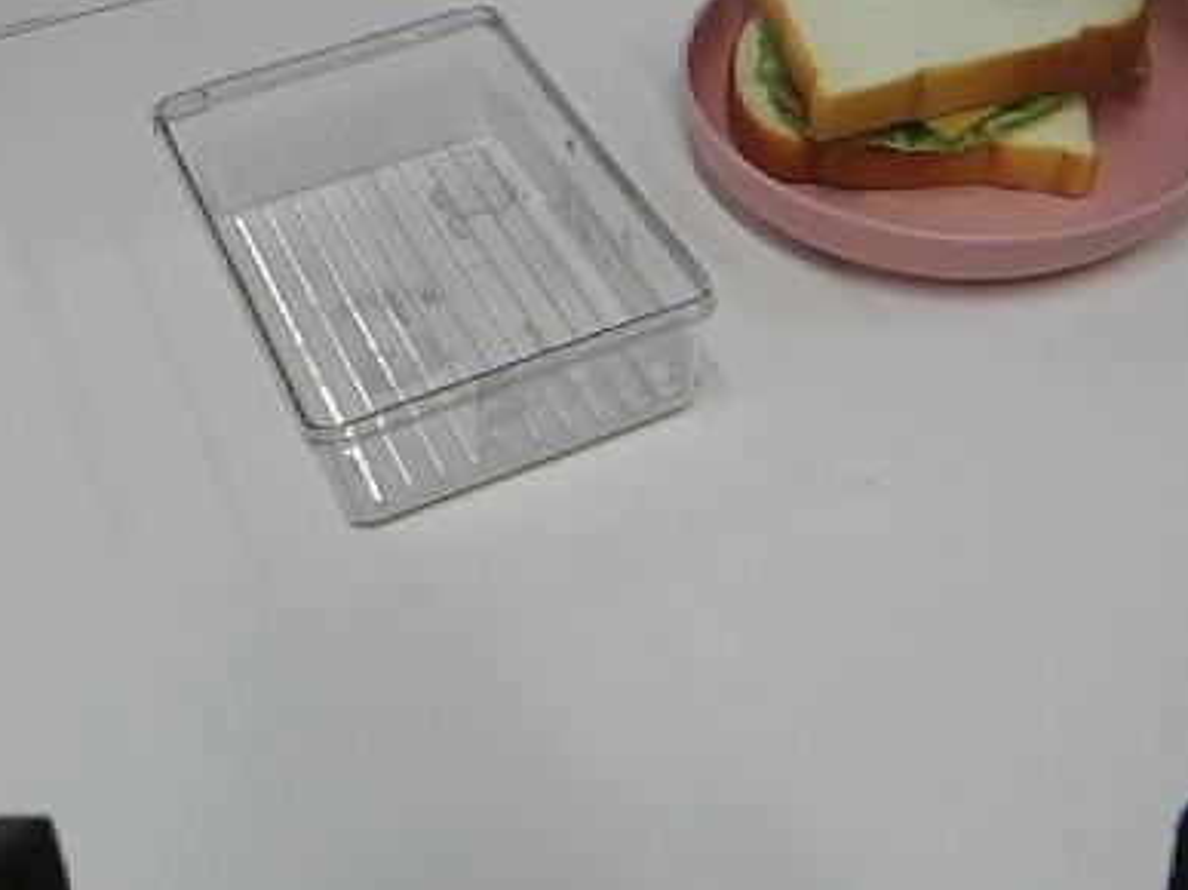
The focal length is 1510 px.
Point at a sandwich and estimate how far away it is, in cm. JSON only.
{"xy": [922, 47], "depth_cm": 53.5}
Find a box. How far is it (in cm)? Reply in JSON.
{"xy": [474, 305], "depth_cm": 53.8}
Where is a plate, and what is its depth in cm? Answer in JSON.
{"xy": [1168, 136], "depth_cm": 57.1}
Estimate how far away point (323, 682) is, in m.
0.435
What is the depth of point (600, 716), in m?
0.424
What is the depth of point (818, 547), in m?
0.460
